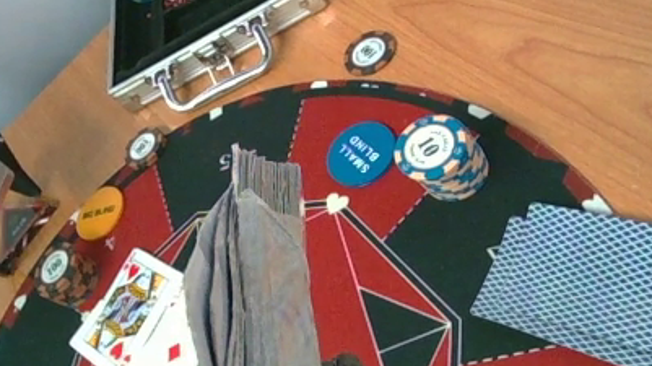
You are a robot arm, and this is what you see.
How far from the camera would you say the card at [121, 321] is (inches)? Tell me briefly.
Relative to the camera, the card at [121, 321] sits at a depth of 17.9 in.
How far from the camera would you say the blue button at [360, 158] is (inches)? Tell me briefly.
Relative to the camera, the blue button at [360, 158] sits at a depth of 16.6 in.
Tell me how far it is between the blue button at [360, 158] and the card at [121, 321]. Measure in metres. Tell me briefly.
The estimated distance from the card at [121, 321] to the blue button at [360, 158] is 0.205 m.
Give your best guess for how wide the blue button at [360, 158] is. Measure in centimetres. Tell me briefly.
The real-world width of the blue button at [360, 158] is close to 4.8 cm.
